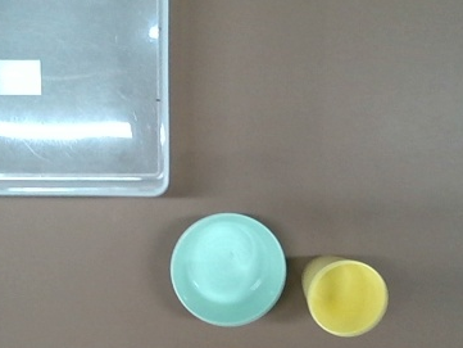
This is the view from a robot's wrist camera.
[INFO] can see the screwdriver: no
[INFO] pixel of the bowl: <227, 270>
